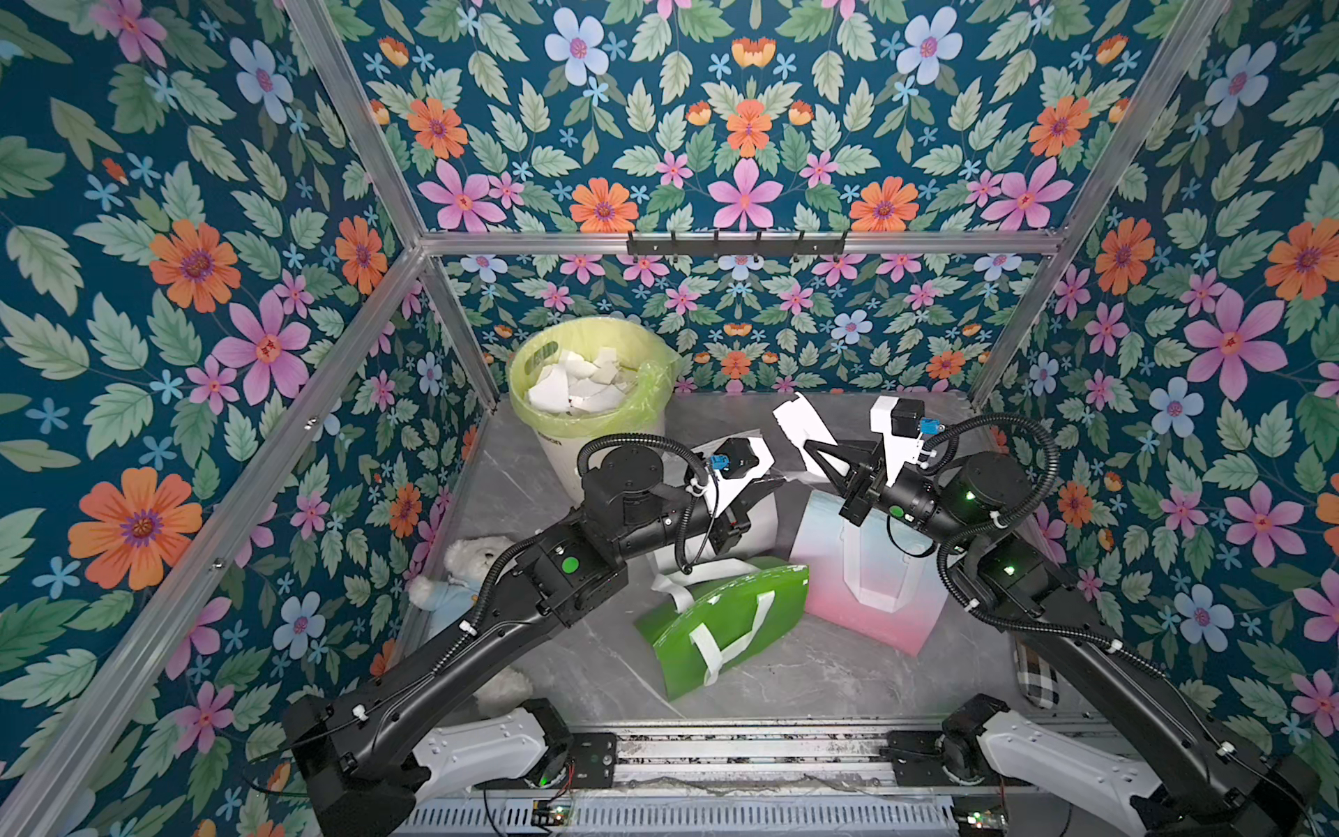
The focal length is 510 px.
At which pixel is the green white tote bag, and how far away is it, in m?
(717, 617), 0.687 m
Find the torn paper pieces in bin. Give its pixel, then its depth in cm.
(600, 384), 90.7 cm
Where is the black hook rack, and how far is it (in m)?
(673, 247), 0.928 m
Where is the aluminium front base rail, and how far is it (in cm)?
(671, 766), 76.5 cm
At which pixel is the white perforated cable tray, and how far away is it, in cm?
(878, 816), 71.3 cm
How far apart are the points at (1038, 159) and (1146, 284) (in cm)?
26.6
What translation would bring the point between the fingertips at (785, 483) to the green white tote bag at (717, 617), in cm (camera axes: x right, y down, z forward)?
-7.6, 18.9, 10.2
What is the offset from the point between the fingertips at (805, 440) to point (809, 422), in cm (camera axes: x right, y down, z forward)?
0.1, -2.1, -1.8
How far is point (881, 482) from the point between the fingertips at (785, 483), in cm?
10.5
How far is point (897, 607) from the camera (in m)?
0.77
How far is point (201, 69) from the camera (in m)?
0.57
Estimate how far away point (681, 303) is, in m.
1.08
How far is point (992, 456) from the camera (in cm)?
49.1
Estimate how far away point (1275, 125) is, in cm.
61.4
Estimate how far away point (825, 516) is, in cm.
78.5
